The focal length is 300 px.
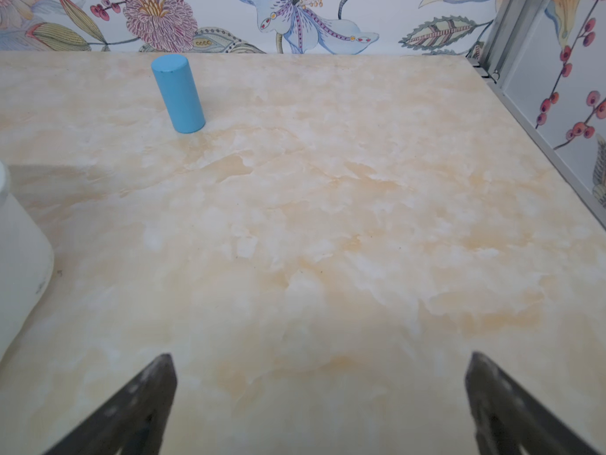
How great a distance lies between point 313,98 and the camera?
32.7 cm

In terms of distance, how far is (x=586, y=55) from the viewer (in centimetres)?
28.5

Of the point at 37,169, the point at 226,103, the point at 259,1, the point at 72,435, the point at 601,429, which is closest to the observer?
the point at 72,435

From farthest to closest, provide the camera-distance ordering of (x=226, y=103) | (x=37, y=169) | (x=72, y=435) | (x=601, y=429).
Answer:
(x=226, y=103)
(x=37, y=169)
(x=601, y=429)
(x=72, y=435)

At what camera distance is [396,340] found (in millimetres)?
166

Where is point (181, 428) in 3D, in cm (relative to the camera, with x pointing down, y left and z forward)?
(8.6, 5.6, 14.6)

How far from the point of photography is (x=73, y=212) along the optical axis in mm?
229

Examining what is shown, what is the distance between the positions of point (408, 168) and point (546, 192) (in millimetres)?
115

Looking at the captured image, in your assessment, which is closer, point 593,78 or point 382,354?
point 382,354

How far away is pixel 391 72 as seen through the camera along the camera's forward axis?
37.0 centimetres

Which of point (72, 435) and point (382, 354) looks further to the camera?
point (382, 354)

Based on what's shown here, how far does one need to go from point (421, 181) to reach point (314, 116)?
129 mm

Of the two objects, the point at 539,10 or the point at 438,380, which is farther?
the point at 539,10

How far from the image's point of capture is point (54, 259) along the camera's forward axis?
0.670 feet

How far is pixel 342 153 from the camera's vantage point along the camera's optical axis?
0.267 meters

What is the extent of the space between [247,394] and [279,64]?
355 mm

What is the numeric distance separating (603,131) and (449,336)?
0.942 ft

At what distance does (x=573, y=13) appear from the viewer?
0.296 meters

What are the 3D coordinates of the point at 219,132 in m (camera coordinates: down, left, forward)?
(-0.087, 0.081, 0.290)

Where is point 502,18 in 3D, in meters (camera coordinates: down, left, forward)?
(-0.260, -0.266, 0.363)

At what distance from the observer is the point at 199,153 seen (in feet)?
0.888

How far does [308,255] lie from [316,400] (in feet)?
0.265

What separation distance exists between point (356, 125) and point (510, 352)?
218mm
